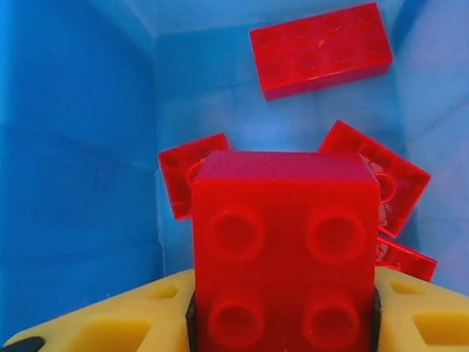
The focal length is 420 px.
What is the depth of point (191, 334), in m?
0.072
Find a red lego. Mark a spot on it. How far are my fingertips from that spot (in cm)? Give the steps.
Where the fingertips would meet: at (284, 290), depth: about 9.4 cm
Red lego: at (282, 274), depth: about 7.2 cm
Forward = object depth - fingertip depth = 7.2 - 9.4 = -2.2 cm
Right of the fingertips: about -0.1 cm
Down from the fingertips: about -1.1 cm
Distance = sqrt(forward^2 + right^2 + down^2) = sqrt((-2.2)^2 + (-0.1)^2 + (-1.1)^2) = 2.5 cm
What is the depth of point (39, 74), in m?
0.124
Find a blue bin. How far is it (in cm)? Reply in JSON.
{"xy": [75, 146], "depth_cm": 14.0}
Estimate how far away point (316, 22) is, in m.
0.200
